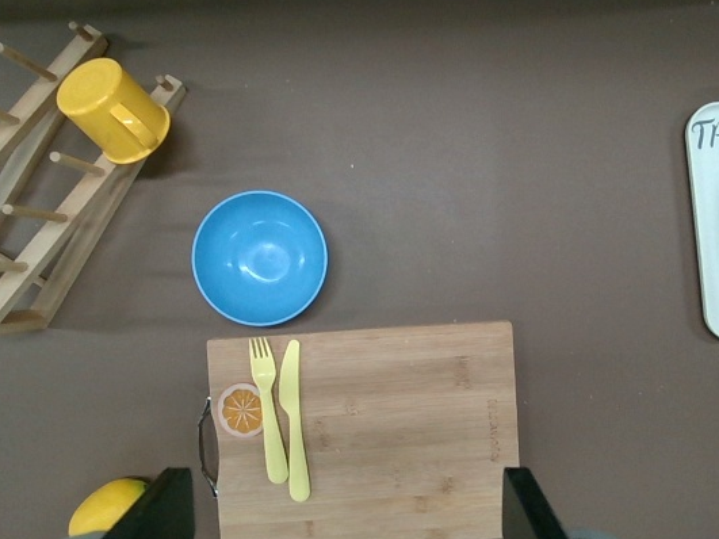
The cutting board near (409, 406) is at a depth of five hundred sixty-seven millimetres.
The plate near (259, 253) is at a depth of five hundred sixty-six millimetres.
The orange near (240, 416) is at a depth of five hundred sixty-three millimetres.
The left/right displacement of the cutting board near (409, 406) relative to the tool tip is thirty-nine millimetres right.
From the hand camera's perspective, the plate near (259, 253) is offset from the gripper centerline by fifty-six millimetres up.
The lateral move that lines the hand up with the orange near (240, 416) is one hundred forty-three millimetres left.
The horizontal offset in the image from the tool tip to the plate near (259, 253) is one hundred twenty-three millimetres left.
